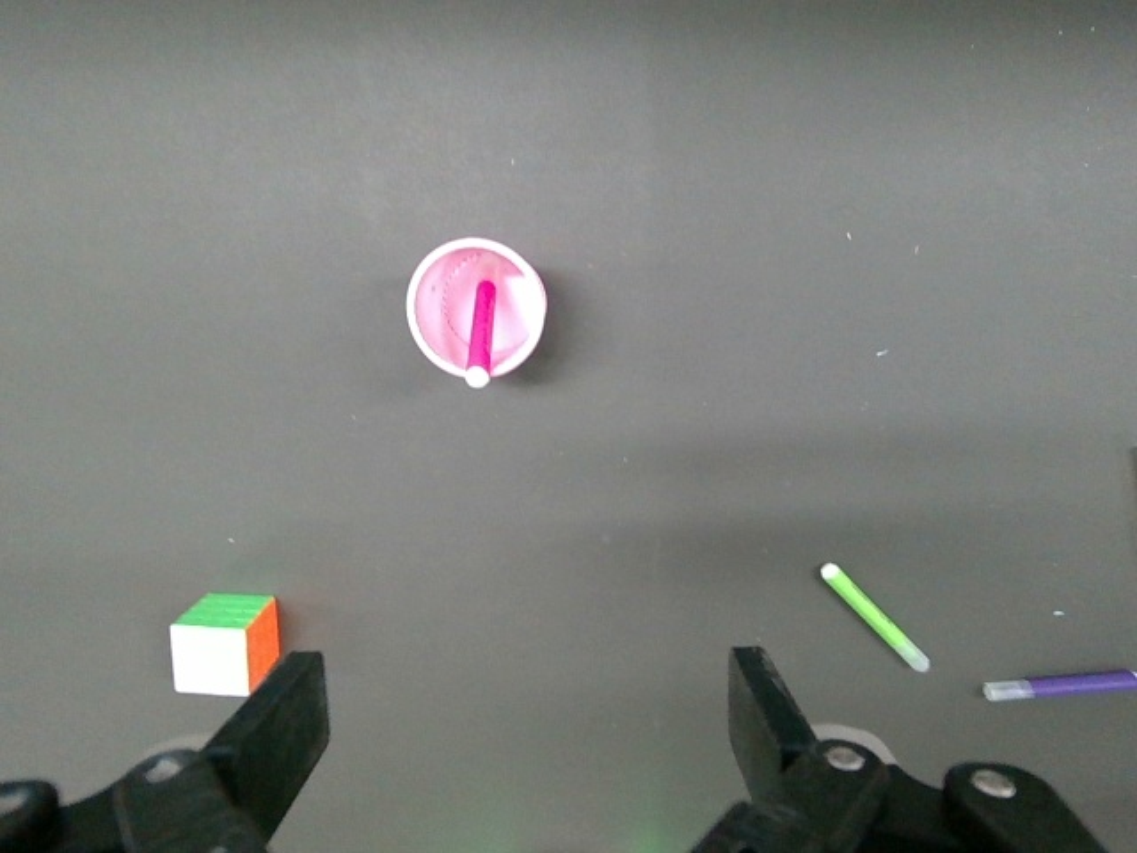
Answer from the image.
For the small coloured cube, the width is 3.4 in.
